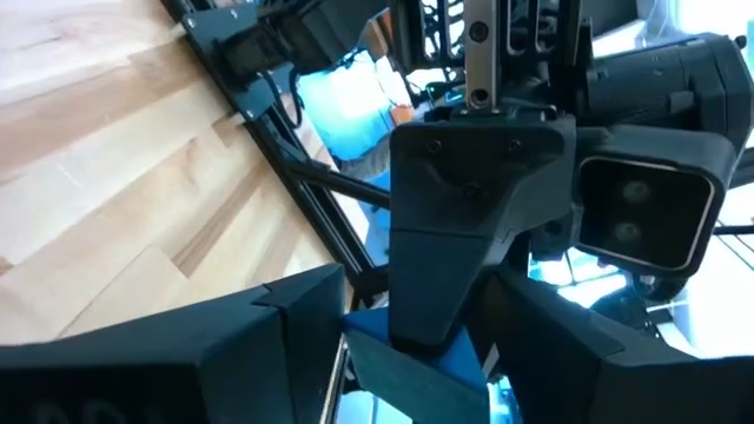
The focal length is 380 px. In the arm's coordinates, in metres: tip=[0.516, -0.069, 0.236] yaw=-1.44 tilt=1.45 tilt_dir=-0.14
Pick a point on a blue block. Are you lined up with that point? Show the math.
Blue block: pixel (411, 371)
Where the gripper would land if it went straight down: (416, 282)
Offset right in the picture ~ -0.001 m
Offset up in the picture ~ -0.027 m
Picture right, in the arm's axes = (cos(yaw), sin(yaw)) = (cos(-1.44), sin(-1.44)) = (0.130, -0.991)
Picture up, in the arm's axes = (-sin(yaw), cos(yaw)) = (0.991, 0.130)
Move = offset right * picture right + offset up * picture up = -0.001 * (0.130, -0.991) + (-0.027) * (0.991, 0.130) = (-0.027, -0.003) m
Goal = tip + move = (0.516, -0.069) + (-0.027, -0.003) = (0.489, -0.072) m
Distance to move = sqrt((-0.027)**2 + (-0.003)**2) = 0.027 m
Lined up (within 0.02 m)? 0.027 >= 0.02, so no
